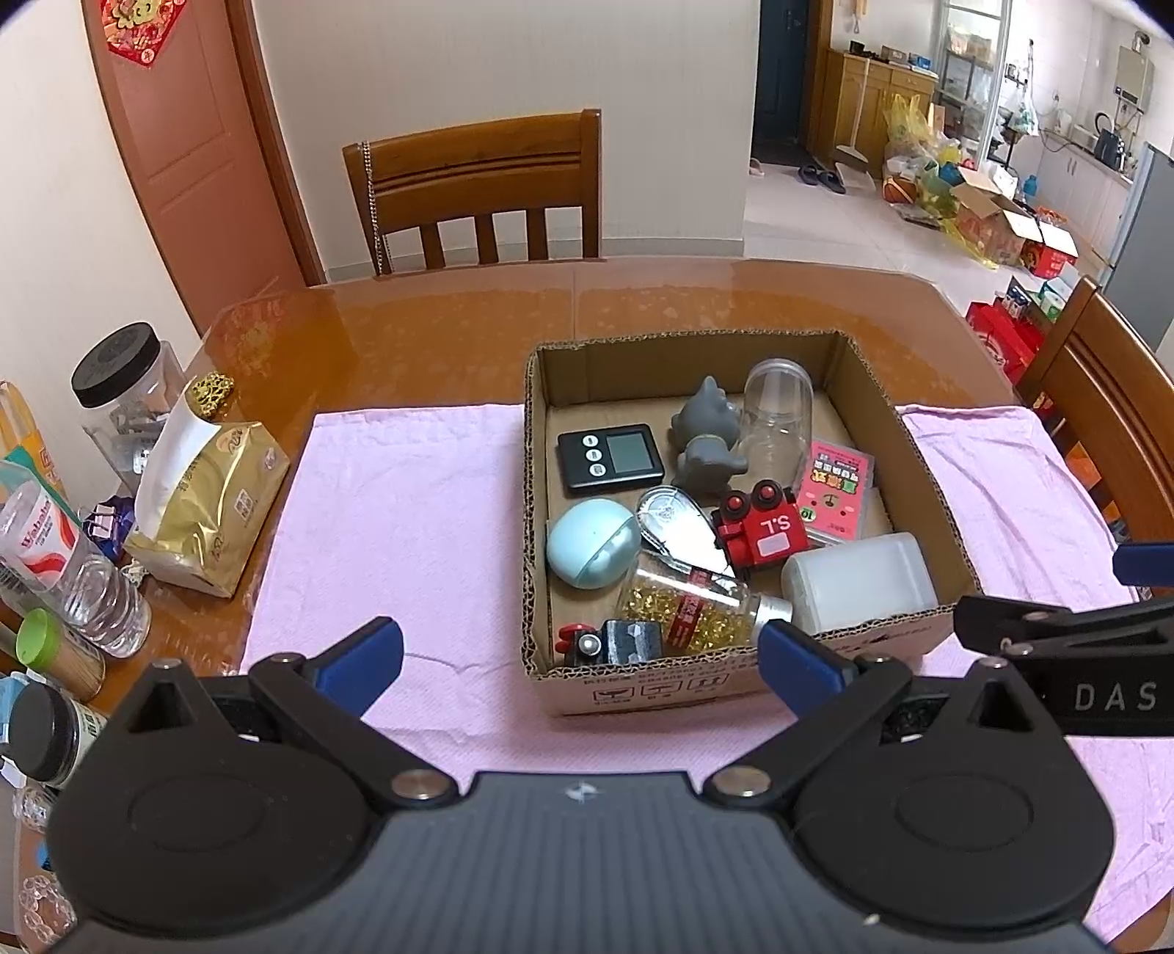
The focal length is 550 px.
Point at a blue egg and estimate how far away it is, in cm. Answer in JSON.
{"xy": [593, 541], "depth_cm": 32.1}
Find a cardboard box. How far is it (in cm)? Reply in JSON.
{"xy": [891, 412], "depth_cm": 33.4}
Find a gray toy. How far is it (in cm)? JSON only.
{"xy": [706, 432], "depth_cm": 35.4}
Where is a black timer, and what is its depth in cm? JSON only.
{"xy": [609, 456], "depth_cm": 38.4}
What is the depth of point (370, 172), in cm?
67.4
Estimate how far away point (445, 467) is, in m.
0.413
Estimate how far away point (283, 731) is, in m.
0.076
